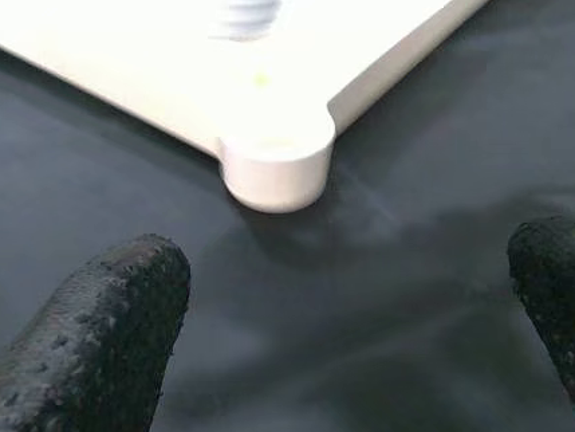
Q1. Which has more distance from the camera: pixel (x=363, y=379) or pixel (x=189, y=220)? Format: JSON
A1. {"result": "pixel (x=189, y=220)"}

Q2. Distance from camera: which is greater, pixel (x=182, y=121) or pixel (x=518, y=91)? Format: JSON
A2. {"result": "pixel (x=518, y=91)"}

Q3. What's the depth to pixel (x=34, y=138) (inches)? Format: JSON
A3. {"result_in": 10.3}

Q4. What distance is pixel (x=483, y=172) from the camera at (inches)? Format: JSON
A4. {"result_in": 10.9}

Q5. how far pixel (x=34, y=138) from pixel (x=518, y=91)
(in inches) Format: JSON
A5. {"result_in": 11.0}

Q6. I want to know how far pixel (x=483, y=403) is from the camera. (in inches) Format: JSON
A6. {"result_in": 7.2}

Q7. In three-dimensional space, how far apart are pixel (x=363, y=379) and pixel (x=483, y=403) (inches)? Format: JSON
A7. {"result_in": 1.6}

